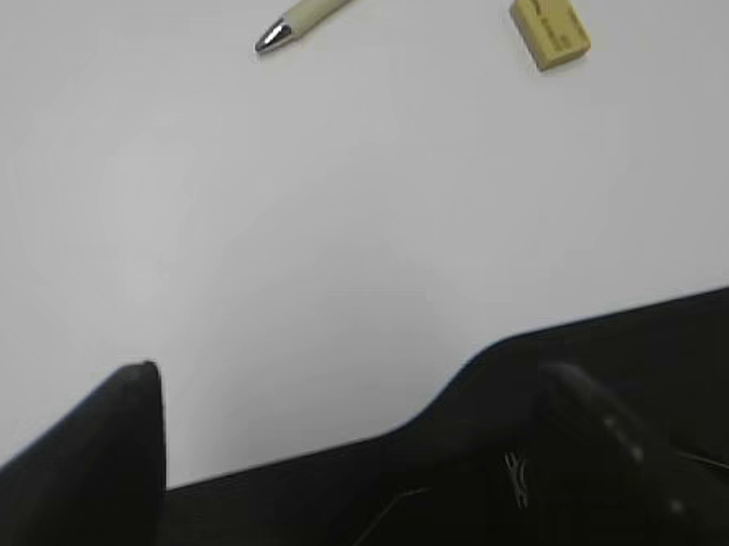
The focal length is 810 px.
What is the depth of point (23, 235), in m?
0.308
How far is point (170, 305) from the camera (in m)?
0.305
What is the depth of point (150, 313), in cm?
30.4
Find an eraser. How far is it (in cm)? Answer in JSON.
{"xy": [545, 17], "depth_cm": 34.0}
